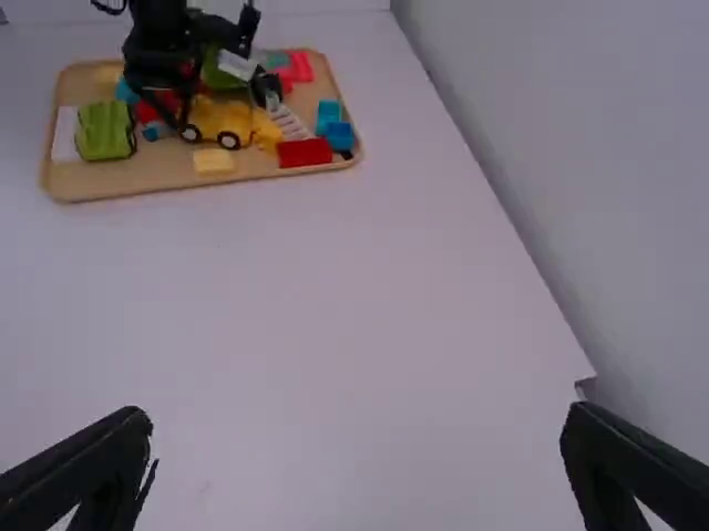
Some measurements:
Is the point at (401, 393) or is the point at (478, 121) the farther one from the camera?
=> The point at (478, 121)
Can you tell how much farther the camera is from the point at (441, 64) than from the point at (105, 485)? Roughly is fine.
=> Approximately 0.60 m
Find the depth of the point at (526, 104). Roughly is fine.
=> Approximately 0.51 m
